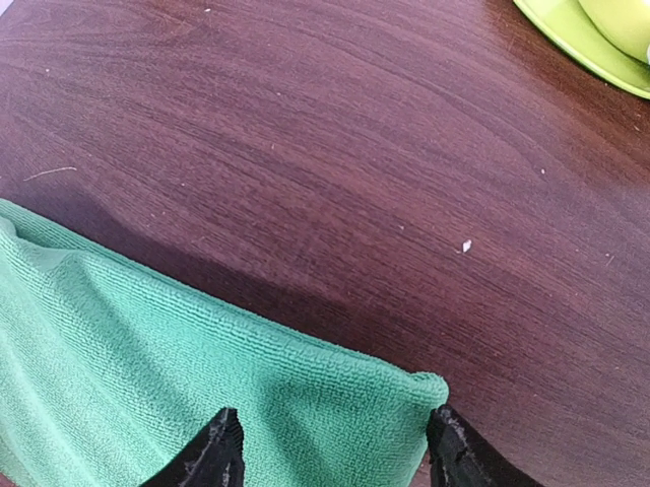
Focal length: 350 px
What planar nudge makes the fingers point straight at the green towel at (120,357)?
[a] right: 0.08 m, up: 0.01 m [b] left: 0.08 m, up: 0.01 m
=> [b]
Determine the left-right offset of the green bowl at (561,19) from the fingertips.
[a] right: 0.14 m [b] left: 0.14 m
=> [a]
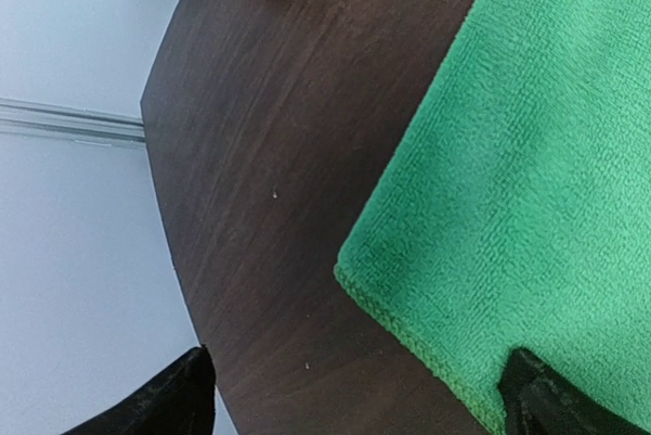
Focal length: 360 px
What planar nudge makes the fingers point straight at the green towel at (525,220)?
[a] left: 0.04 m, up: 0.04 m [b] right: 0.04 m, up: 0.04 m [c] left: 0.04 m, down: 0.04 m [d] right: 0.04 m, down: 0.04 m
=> [b]
